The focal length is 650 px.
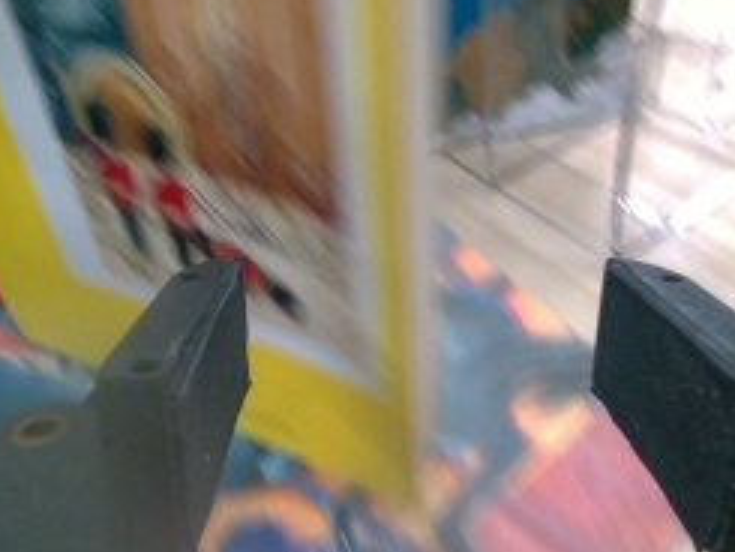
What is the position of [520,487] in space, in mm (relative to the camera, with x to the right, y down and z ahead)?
(38, 53, 165)

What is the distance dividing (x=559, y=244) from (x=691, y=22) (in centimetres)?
23.3

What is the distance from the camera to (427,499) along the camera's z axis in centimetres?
16.6

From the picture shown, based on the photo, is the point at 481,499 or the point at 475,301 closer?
the point at 481,499

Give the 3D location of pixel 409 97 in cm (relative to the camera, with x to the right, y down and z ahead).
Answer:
(0.7, -3.0, 10.9)

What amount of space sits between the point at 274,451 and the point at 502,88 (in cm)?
24.5

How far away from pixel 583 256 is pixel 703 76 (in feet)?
0.57

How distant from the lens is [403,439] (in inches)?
6.10

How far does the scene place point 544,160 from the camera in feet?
1.15

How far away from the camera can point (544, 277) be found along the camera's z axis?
0.29 m

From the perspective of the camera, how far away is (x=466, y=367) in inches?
7.55

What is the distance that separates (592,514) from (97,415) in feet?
0.42

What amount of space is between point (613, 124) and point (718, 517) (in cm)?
32.4

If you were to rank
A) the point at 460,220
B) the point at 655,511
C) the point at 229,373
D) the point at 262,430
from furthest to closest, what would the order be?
the point at 460,220 > the point at 262,430 > the point at 655,511 > the point at 229,373

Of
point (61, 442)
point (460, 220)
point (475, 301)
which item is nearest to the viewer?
point (61, 442)

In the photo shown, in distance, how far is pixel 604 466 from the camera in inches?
6.49

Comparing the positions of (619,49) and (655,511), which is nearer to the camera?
(655,511)

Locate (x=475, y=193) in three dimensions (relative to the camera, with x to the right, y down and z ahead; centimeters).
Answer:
(5.6, -4.3, 33.6)

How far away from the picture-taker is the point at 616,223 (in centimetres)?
30.8

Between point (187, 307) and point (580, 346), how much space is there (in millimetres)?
136

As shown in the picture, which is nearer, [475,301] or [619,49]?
[475,301]

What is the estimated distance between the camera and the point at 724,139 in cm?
34.1

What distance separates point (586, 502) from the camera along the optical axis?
0.523 feet
